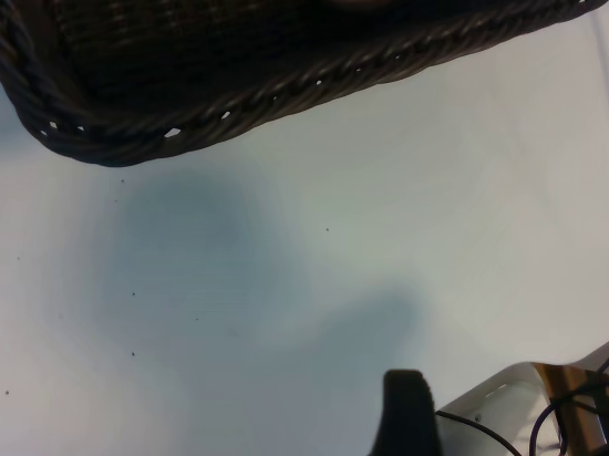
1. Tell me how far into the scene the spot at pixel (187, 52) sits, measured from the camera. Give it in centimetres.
29.7 centimetres.
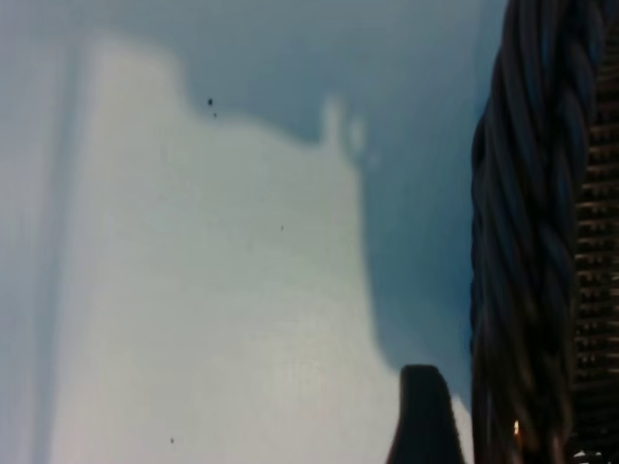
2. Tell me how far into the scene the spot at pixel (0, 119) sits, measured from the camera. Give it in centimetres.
15.5 centimetres.
